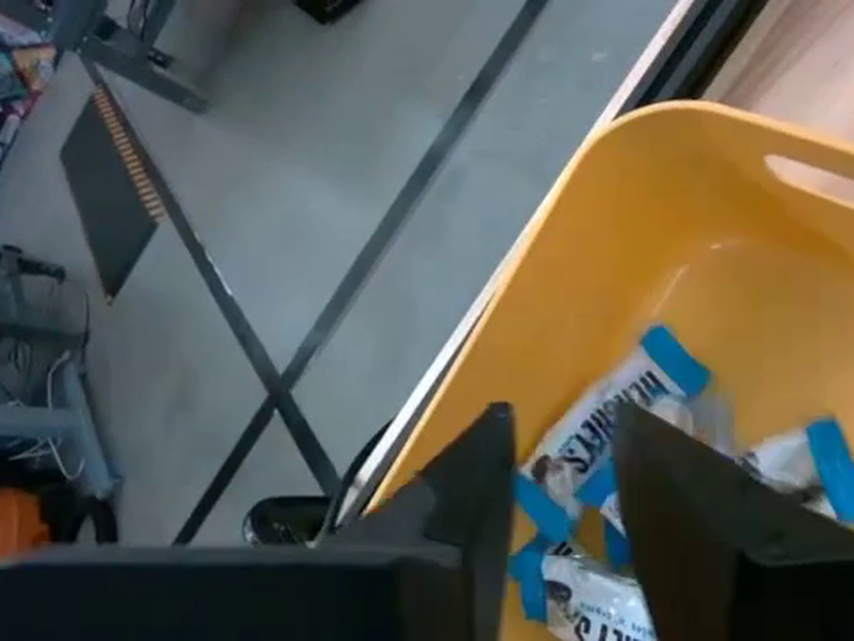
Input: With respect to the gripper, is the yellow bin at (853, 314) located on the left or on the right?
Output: Right.
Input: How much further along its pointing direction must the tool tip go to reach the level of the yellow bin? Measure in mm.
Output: 93 millimeters.
